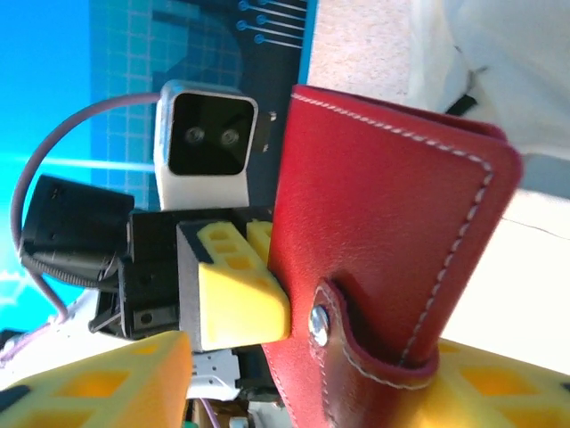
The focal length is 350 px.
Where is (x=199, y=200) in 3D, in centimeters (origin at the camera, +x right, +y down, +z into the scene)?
(-4.7, -0.9, 18.8)

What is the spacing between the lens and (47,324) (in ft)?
1.15

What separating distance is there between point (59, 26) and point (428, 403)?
2.628 feet

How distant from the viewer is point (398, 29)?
1.393ft

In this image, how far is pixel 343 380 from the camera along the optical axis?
75 millimetres

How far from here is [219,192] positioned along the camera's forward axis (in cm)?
19.1

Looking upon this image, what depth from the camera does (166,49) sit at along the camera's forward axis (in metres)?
0.68

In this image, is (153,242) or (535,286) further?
(535,286)

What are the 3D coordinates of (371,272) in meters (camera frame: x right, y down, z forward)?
(0.018, 0.011, 0.073)

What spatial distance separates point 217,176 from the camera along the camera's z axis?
18.7 centimetres

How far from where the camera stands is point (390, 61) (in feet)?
1.44

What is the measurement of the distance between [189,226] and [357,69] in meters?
0.45

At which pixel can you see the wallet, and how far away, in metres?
(383, 223), 0.069 metres

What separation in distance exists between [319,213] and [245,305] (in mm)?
48

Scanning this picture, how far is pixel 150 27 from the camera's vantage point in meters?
0.66

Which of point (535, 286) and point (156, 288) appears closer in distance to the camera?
point (156, 288)

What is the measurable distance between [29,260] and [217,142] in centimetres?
14.3

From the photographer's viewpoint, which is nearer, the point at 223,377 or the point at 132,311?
the point at 132,311
